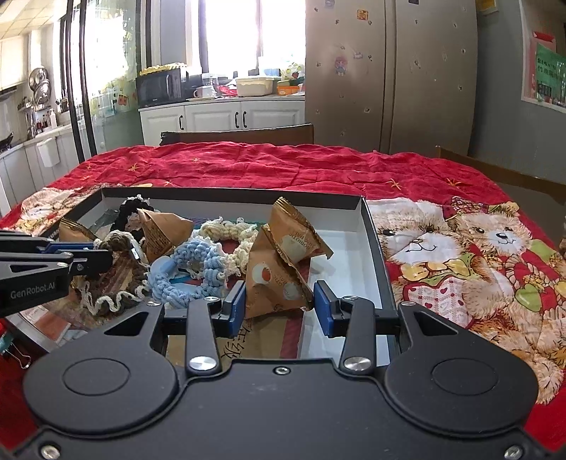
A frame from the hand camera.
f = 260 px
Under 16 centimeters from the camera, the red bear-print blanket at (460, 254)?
no

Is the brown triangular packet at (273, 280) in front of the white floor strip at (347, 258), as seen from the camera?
yes

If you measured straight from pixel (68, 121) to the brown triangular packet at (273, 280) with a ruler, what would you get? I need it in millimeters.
They're about 3669 millimeters apart.

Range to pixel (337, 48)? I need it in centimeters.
Roughly 104.4 centimeters.

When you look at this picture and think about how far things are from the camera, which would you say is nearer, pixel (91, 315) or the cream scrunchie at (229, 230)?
It looks like pixel (91, 315) is nearer.

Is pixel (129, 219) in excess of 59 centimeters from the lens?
no

